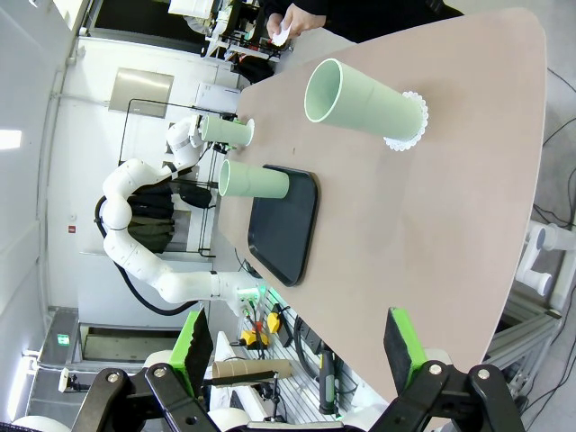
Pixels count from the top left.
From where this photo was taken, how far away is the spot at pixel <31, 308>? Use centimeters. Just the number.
322.8
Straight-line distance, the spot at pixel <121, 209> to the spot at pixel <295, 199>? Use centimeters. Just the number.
68.9
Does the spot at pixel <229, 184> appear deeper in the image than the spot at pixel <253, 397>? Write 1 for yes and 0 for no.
0
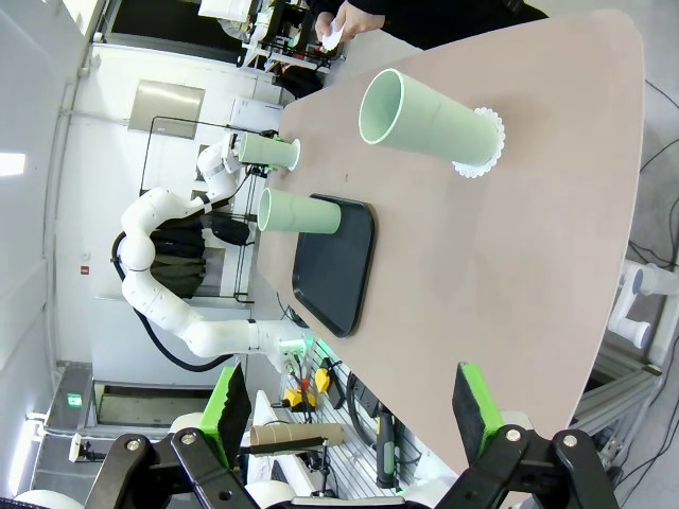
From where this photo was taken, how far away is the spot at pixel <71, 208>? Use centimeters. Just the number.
364.1
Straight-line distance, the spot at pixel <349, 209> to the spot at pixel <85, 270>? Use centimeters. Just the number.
439.0
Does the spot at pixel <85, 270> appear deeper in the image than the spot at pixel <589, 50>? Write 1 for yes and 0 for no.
1
